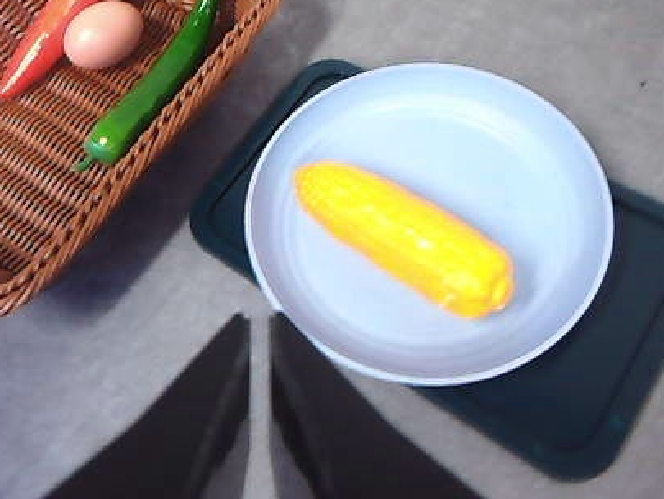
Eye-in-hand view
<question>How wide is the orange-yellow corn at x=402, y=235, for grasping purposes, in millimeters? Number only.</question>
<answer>43</answer>
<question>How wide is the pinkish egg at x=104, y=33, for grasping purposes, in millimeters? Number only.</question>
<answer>59</answer>
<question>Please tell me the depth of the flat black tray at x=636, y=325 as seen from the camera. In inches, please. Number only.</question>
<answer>15.3</answer>
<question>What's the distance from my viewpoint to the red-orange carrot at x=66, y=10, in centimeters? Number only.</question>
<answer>52.1</answer>
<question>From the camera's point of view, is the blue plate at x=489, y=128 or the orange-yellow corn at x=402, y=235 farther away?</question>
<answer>blue plate</answer>
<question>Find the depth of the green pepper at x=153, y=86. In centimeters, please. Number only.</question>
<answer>48.7</answer>
